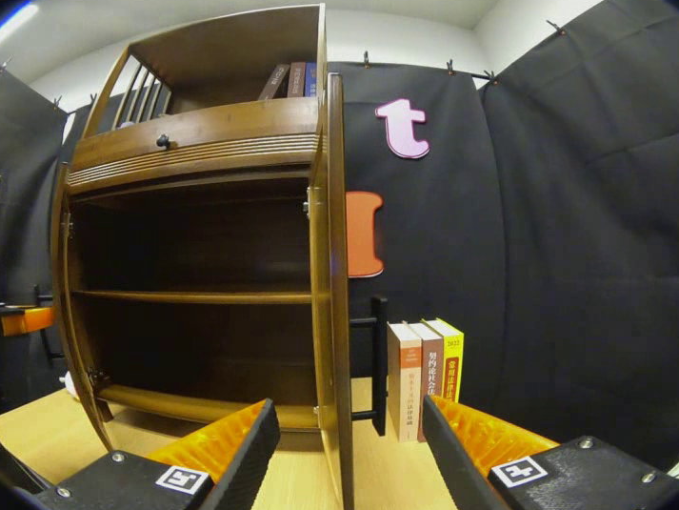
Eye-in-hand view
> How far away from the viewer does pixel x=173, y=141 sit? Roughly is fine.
51 centimeters
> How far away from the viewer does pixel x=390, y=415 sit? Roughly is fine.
69 centimeters
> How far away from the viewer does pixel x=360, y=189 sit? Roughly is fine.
111 centimeters
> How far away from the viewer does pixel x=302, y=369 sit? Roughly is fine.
88 centimeters
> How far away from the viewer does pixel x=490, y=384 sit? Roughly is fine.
105 centimeters
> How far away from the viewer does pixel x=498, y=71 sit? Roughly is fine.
119 centimeters
